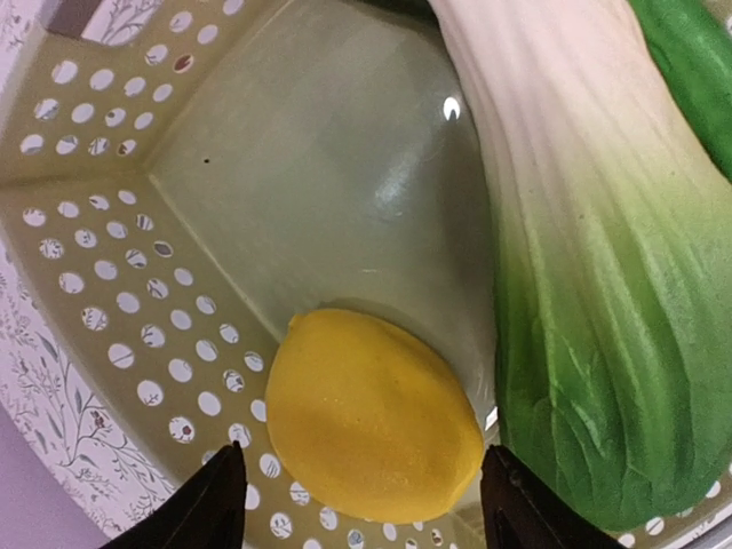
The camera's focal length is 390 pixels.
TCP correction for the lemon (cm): 0.2 right, 0.5 up
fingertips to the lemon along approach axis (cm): 1.3
